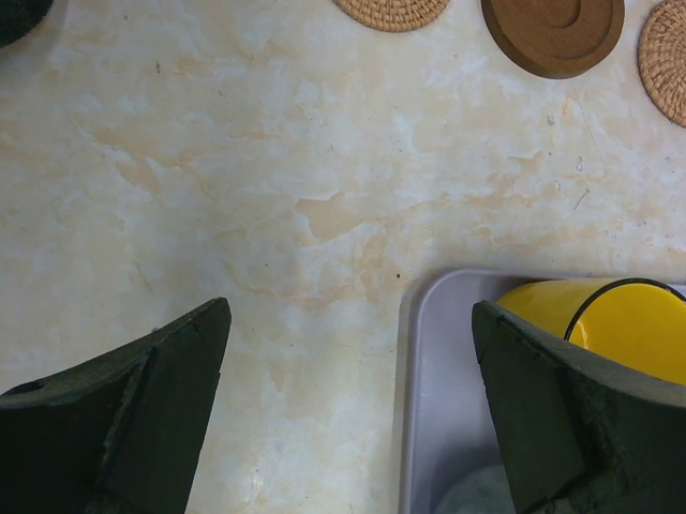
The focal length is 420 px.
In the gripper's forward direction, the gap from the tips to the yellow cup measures 47 millimeters.
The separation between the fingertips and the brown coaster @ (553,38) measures 269 millimeters.
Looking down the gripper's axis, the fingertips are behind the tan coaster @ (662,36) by 255 millimeters.
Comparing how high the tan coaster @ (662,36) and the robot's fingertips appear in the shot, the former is higher.
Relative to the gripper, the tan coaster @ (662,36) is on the right.
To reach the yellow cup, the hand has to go right.
